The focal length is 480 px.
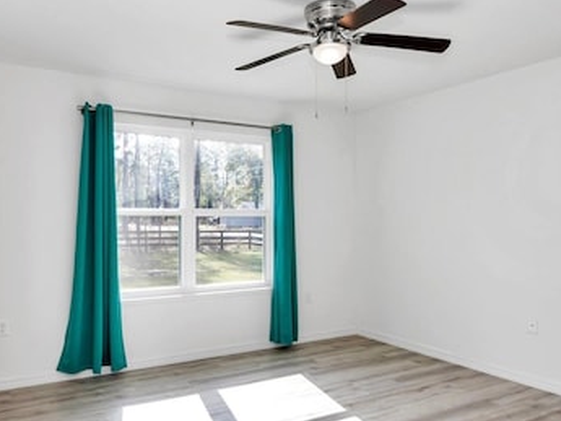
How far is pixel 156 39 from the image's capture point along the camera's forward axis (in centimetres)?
319

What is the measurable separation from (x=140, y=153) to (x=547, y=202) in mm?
3386

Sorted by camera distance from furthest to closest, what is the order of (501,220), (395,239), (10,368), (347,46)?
1. (395,239)
2. (501,220)
3. (10,368)
4. (347,46)

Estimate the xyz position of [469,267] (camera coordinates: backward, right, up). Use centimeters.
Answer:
(-451, 168, -51)

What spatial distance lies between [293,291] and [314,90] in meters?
2.02

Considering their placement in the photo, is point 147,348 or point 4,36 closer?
point 4,36

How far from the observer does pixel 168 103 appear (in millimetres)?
4372

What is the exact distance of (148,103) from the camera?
4.26m

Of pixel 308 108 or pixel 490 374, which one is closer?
pixel 490 374

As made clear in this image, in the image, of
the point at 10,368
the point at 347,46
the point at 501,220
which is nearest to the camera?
the point at 347,46

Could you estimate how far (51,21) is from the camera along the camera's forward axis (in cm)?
285

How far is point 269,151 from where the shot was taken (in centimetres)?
506

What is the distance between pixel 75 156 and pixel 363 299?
3472mm

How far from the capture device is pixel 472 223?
14.7ft

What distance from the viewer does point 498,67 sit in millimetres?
4056

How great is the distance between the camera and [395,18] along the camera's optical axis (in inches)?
117

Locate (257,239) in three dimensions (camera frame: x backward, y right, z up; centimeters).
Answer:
(-507, -26, -31)

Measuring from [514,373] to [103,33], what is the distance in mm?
4079

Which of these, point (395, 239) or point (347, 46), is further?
point (395, 239)

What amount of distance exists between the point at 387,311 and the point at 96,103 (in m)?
3.61

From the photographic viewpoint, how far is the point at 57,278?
12.5 feet

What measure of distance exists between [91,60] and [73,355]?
7.68ft

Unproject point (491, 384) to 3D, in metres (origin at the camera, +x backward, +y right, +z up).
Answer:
(-4.02, 1.67, -1.39)
